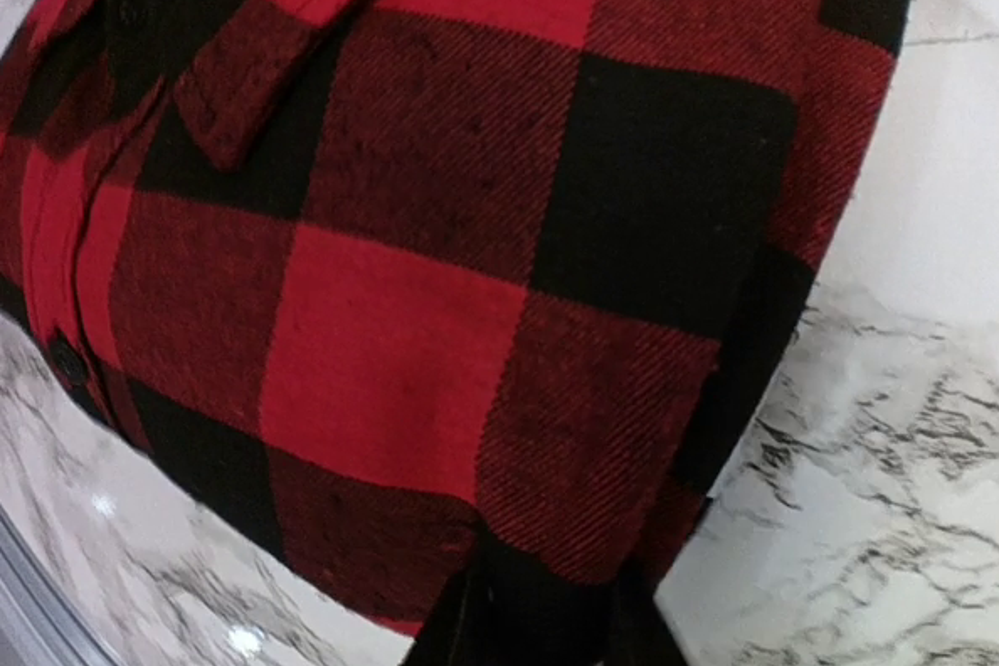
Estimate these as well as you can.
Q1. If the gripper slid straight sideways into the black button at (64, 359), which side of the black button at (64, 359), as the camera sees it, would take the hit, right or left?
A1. right

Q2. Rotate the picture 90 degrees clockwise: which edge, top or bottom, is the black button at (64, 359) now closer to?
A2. top

